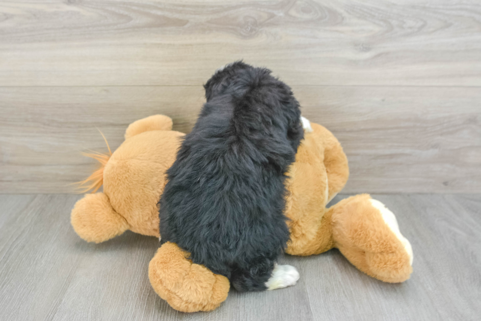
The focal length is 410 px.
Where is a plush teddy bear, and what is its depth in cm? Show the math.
Pixel: (302, 211)
Edge pixels: (78, 201), (397, 228)
Span in pixels = √((397 - 78)² + (228 - 201)²) = 320 px
Physical span ≈ 43.0 cm
Depth = focal length · physical span / span in pixels = 410 · 43.0 / 320 = 55.1 cm
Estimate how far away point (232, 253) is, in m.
0.461
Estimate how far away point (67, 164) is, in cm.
70.1
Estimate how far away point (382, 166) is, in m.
0.710
